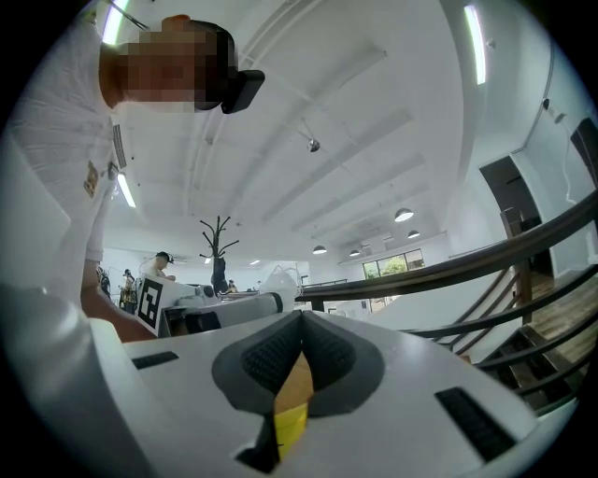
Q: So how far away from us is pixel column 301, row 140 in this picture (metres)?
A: approx. 3.05 metres
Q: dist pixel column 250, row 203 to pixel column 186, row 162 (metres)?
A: approx. 2.73 metres
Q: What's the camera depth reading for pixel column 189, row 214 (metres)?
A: approx. 4.31 metres
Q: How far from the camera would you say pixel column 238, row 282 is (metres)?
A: approx. 6.64 metres
